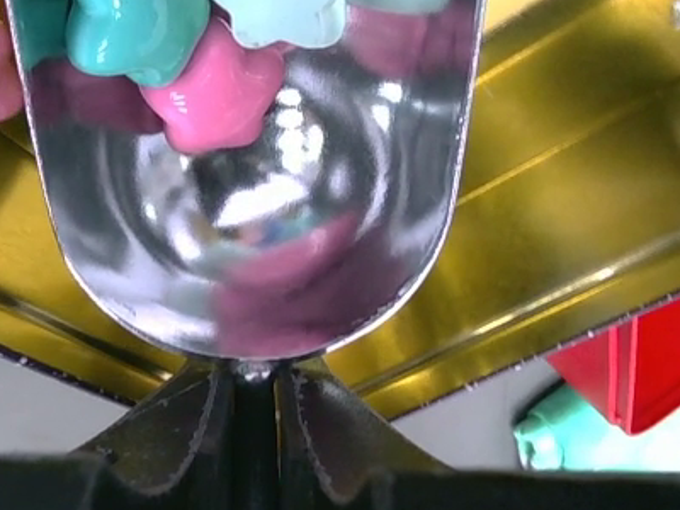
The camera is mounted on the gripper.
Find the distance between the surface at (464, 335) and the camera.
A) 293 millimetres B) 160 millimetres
B)
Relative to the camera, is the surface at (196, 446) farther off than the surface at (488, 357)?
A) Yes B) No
B)
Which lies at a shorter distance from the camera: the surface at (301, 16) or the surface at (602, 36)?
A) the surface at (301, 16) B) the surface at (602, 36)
A)
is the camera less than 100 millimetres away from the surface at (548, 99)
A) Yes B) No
B)
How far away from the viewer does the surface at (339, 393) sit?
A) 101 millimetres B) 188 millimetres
A)
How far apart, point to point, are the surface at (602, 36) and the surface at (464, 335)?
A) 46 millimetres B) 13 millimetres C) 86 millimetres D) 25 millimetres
C)
